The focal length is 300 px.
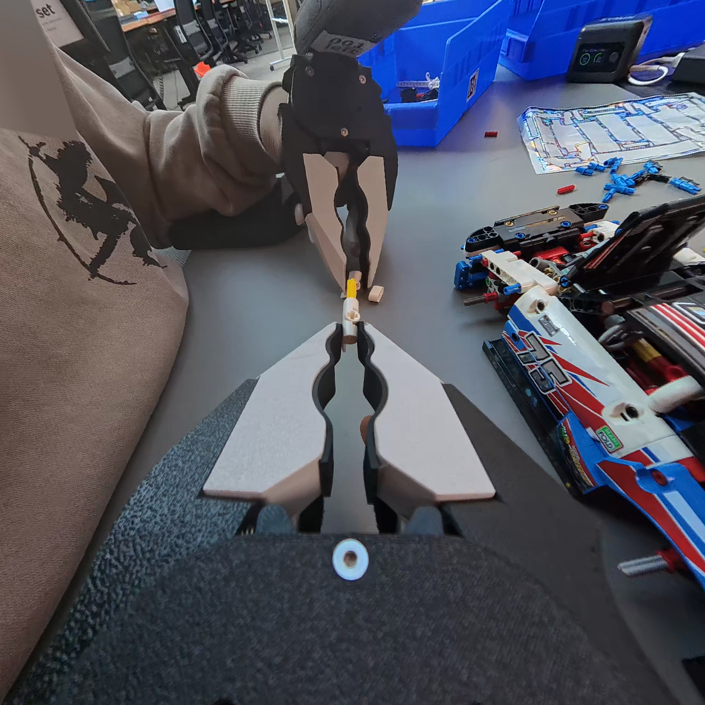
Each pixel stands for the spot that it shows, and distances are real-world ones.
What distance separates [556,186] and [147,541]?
399mm

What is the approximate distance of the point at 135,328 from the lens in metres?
0.23

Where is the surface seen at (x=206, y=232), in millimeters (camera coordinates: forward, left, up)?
(339, 168, 137)

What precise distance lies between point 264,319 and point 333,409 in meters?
0.11

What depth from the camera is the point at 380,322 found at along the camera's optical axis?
233 mm

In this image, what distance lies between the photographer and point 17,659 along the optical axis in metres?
0.13

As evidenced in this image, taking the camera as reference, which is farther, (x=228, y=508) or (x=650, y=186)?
(x=650, y=186)

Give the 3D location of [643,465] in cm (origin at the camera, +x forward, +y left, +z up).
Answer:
(11.4, -11.2, -4.3)

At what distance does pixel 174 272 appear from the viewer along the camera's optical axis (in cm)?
29.4

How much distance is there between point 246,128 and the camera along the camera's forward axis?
0.854 feet

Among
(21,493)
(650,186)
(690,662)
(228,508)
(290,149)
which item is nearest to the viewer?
(228,508)

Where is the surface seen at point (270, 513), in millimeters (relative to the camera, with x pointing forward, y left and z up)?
(59, 16, -32)

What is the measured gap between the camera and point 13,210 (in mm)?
176

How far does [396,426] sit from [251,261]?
0.950ft

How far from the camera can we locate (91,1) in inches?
88.96

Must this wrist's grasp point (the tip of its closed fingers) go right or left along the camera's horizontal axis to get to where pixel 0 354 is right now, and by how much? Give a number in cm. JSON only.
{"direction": "left", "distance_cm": 18.5}

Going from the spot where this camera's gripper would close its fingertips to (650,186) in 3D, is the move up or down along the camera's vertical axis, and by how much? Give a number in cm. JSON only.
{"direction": "up", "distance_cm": 13.8}

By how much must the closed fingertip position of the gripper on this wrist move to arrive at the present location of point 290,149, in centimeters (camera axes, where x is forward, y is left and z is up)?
(5.8, 4.4, 13.0)

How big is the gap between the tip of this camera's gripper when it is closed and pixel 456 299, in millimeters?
119

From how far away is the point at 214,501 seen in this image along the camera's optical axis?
0.205ft

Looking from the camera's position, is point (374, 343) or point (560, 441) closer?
point (374, 343)

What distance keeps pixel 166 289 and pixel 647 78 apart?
0.67 m

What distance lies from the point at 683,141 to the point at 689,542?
16.24 inches

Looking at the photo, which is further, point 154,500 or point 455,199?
point 455,199

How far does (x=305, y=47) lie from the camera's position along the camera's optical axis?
199mm

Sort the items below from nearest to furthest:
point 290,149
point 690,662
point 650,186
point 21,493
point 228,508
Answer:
point 228,508
point 690,662
point 21,493
point 290,149
point 650,186

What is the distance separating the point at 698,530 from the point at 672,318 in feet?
0.24
